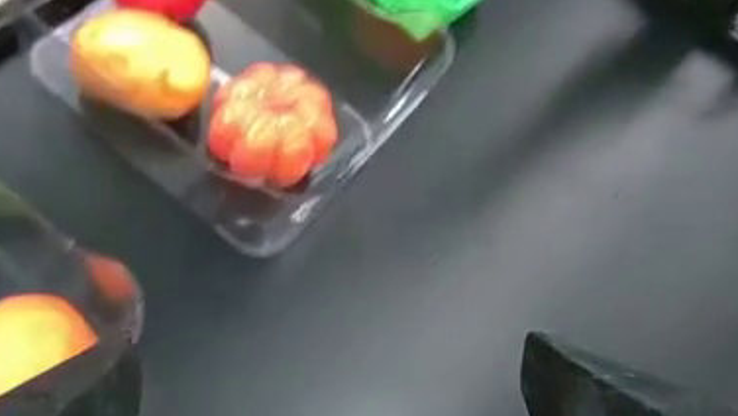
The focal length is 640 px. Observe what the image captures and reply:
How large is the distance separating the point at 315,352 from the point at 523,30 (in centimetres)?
35.7

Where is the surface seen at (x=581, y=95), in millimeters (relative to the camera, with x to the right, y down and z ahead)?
(178, -95, 577)

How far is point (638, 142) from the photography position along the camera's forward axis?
57.1 centimetres

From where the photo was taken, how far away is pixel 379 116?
49.0 centimetres

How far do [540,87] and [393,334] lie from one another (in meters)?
0.27

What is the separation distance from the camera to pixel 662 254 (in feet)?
1.71

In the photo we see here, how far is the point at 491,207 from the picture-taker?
0.49 m

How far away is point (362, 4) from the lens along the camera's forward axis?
430 mm

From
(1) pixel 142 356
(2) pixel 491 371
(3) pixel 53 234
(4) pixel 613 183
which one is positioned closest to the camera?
(3) pixel 53 234

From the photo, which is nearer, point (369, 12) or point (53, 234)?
point (53, 234)

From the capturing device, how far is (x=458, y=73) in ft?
1.78

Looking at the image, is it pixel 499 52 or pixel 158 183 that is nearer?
pixel 158 183

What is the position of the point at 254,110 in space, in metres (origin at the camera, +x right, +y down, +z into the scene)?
(-0.071, -0.059, 0.388)

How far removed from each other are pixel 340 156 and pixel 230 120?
0.10 m

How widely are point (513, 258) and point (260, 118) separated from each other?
0.691 ft

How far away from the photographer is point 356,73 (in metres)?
0.48

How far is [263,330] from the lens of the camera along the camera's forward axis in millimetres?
388

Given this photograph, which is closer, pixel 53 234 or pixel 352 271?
pixel 53 234

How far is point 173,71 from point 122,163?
7.3 centimetres

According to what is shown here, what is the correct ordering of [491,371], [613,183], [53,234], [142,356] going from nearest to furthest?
1. [53,234]
2. [142,356]
3. [491,371]
4. [613,183]

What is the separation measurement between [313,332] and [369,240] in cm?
8.0

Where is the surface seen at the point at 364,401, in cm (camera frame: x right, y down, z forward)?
(-0.4, 11.9, 38.8)

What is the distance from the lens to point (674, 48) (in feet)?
2.12
